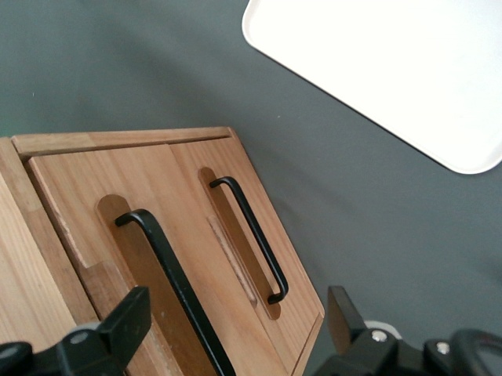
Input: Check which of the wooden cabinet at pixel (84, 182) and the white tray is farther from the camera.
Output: It's the white tray.
